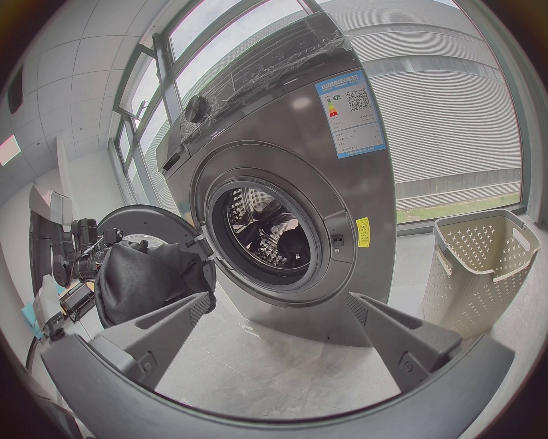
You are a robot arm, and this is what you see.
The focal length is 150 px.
**Question:** i need the depth for the point at (221, 224)
(in cm) Tell me briefly.
**Answer:** Its depth is about 43.4 cm.

**Question:** For the point at (403, 249) and the point at (380, 147), how much farther from the camera is the first? (in cm) Tell me briefly.
**Answer:** That's about 53.1 cm.

**Question:** Which one is more distant from the lens: the point at (286, 91) or the point at (194, 114)? Tell me briefly.
**Answer:** My answer is the point at (194, 114).

**Question:** How far is the point at (331, 113) from where the picture was taken? (in cm) Tell me briefly.
**Answer:** Approximately 16.3 cm.

**Question:** Let me check the distance from the point at (394, 134) to the point at (380, 147). (in cm) Tell me briefly.
**Answer:** Close to 76.4 cm.

**Question:** does the point at (394, 134) sit further than 45 cm away from the lens
**Answer:** Yep

